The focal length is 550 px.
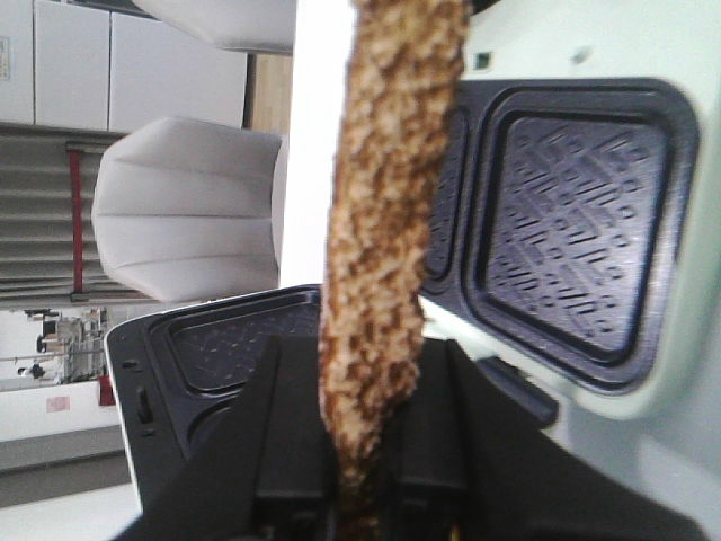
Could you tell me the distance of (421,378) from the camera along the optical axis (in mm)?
99

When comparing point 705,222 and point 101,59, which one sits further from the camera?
point 101,59

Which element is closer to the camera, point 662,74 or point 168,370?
point 662,74

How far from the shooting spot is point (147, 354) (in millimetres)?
319

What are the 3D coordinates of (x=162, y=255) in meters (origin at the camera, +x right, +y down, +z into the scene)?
(-0.528, 0.026, 1.473)

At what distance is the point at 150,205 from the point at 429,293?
4.273ft

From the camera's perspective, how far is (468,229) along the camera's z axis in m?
0.321

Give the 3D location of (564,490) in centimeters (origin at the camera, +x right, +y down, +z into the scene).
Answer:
(2.6, 3.1, 7.0)

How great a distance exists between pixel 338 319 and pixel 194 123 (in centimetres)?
143.8

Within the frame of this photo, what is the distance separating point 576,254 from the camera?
25.9cm

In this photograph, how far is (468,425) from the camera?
0.084m

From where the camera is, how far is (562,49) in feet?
0.852

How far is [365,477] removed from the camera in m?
0.090

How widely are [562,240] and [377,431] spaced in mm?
204

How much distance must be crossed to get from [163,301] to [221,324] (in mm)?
1126

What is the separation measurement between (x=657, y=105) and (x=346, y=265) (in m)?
0.193

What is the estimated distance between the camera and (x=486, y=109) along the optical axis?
0.303 m

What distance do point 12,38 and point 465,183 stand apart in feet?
9.508

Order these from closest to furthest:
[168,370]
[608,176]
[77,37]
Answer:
[608,176], [168,370], [77,37]

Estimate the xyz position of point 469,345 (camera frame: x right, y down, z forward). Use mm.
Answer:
(62, 57, 317)

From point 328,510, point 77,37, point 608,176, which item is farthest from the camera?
point 77,37

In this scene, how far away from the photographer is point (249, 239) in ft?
5.155
